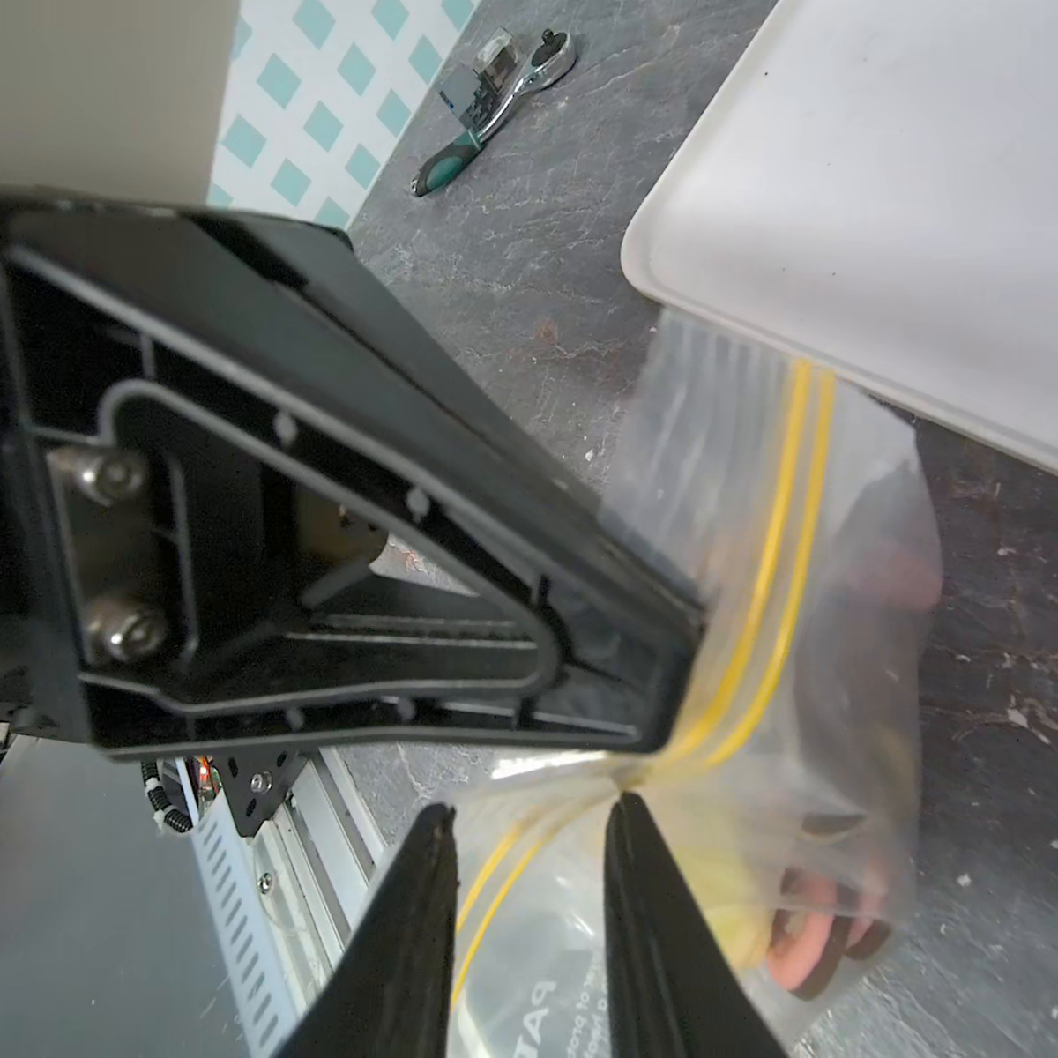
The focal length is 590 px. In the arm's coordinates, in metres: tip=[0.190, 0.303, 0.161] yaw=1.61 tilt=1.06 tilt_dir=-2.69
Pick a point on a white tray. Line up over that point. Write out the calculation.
White tray: at (1039, 207)
Spot straight below the gripper: (775, 842)
Gap right in the image: about 0.130 m
Gap up in the image: about 0.193 m
Image right, in the arm's axes = (cos(yaw), sin(yaw)) = (cos(1.61), sin(1.61)) = (-0.039, 0.999)
Image up, in the arm's axes = (-sin(yaw), cos(yaw)) = (-0.999, -0.039)
Move = gap right * image right + gap up * image up = 0.130 * (-0.039, 0.999) + 0.193 * (-0.999, -0.039) = (-0.198, 0.122) m
Goal = tip + move = (0.190, 0.303) + (-0.198, 0.122) = (-0.008, 0.425) m
Distance to move = sqrt((-0.198)^2 + 0.122^2) = 0.233 m
Lined up before moving (within 0.02 m)? 0.233 >= 0.02, so no
